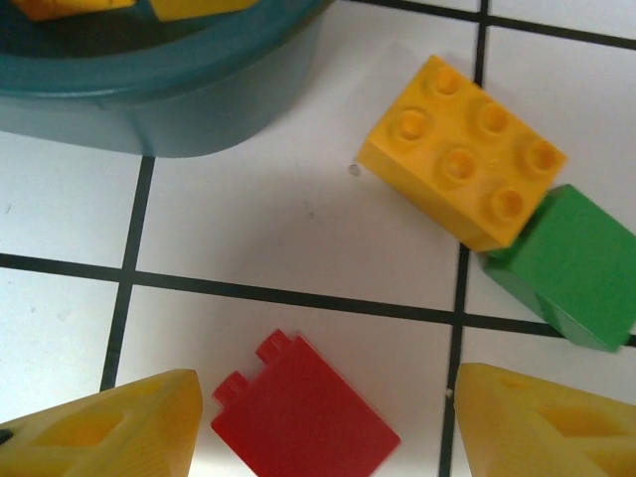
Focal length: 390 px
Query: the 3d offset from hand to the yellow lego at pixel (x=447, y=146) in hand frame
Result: Right 3 cm, up 5 cm, forward 4 cm.
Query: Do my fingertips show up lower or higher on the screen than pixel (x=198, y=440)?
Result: Higher.
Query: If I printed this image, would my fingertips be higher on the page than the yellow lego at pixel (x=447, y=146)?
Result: No.
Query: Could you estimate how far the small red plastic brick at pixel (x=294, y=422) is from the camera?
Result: Roughly 10 cm.
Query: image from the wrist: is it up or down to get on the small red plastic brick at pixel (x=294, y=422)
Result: Down.
